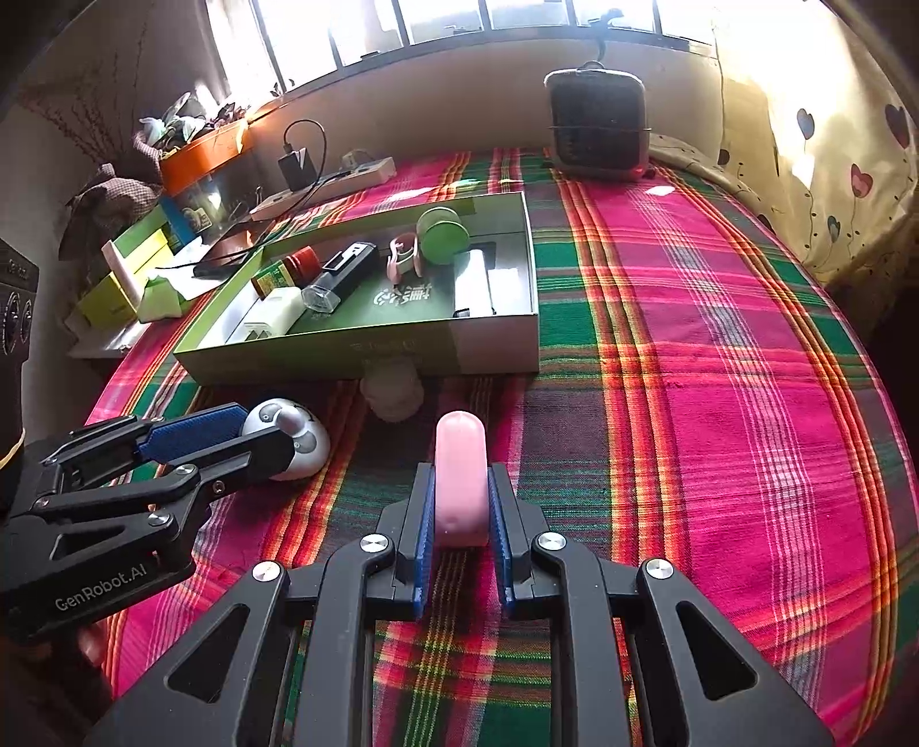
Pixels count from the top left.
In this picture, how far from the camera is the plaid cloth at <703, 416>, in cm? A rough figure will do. approx. 13 centimeters
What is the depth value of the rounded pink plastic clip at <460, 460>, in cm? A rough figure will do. approx. 11 centimeters
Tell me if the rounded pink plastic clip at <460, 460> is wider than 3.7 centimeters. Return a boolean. false
